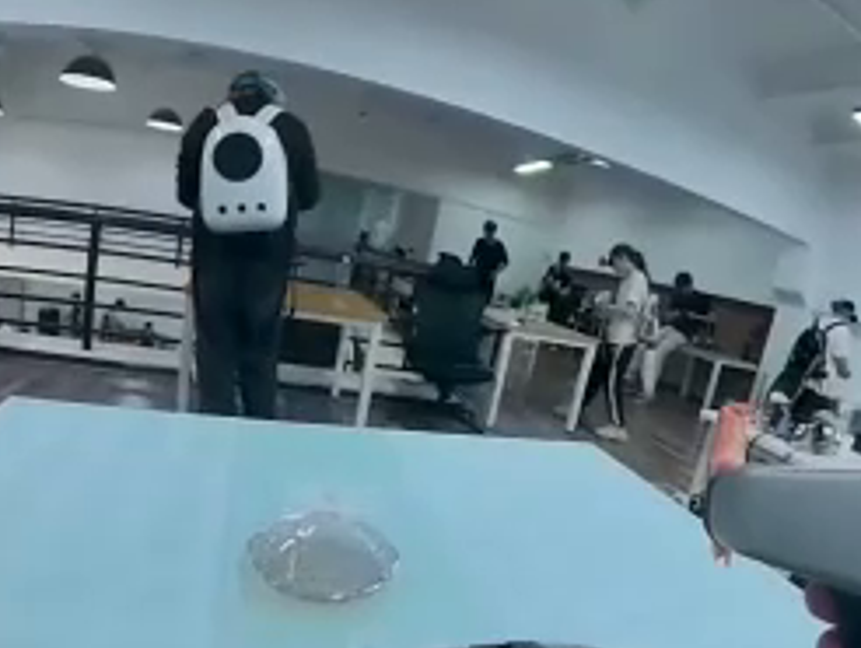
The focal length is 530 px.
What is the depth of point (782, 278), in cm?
491.2
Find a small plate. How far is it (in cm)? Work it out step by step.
Position in the image: (323, 555)
Opposite edges: (250, 556), (397, 556)
Size in the image = 397 - 250 = 147 px
Actual size ≈ 16.0 cm
Distance = focal length × actual size / size in the image = 530 × 16.0 / 147 = 57.7 cm
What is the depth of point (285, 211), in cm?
177.2
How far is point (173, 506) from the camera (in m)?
0.593
